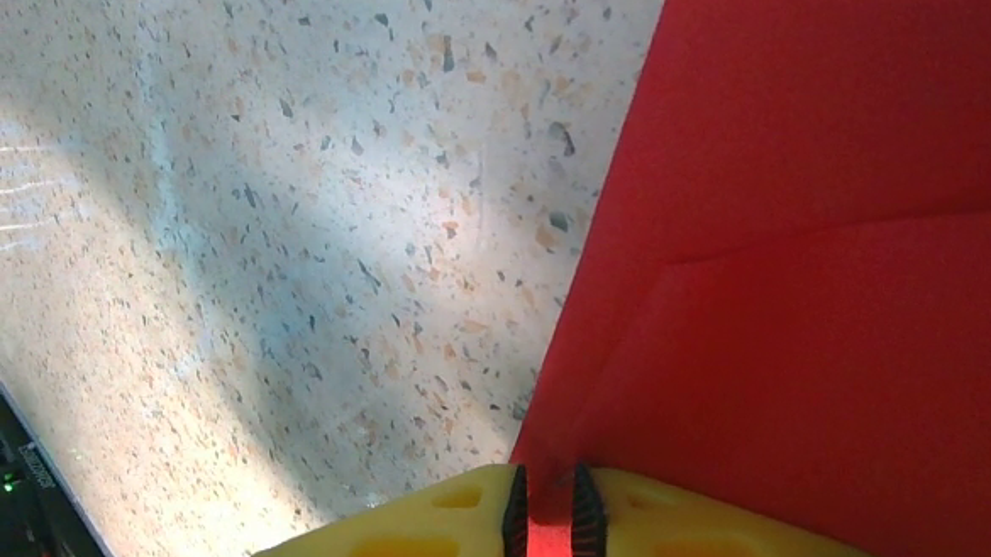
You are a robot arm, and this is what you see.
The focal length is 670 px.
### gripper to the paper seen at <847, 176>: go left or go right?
Right, judging by the image.

